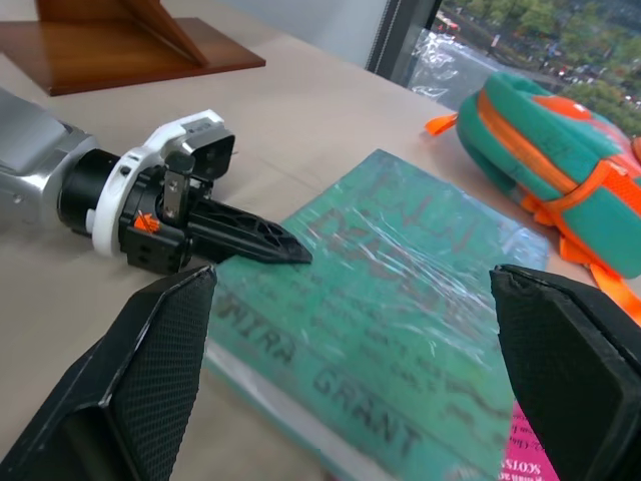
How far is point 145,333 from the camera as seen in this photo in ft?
0.217

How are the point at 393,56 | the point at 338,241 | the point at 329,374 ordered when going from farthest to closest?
the point at 393,56 → the point at 338,241 → the point at 329,374

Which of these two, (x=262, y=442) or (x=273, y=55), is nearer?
(x=262, y=442)

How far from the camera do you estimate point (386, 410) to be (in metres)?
0.172

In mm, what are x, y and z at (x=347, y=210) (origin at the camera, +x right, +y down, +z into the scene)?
(23, -20, 282)

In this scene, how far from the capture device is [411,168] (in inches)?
14.34

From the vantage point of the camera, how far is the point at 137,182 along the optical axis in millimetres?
221

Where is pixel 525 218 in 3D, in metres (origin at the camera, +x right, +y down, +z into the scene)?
(0.230, -0.022, 0.427)

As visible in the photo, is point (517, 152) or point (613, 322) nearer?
point (613, 322)

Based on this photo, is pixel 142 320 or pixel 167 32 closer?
pixel 142 320

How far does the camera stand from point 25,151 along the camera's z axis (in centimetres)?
20.3

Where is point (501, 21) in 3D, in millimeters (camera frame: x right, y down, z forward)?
(447, -521, 931)

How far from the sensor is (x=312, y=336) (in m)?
0.194

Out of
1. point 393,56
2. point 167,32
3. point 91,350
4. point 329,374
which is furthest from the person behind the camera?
point 393,56

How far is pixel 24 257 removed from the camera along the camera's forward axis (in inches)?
9.53

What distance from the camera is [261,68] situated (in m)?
0.551

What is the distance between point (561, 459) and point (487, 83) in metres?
0.433

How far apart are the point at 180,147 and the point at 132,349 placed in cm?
20.7

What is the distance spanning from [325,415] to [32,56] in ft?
1.483

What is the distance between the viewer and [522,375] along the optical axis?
83 mm

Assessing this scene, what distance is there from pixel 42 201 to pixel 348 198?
0.627 ft

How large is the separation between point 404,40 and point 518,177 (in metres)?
0.576

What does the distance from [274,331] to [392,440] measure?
0.072 m
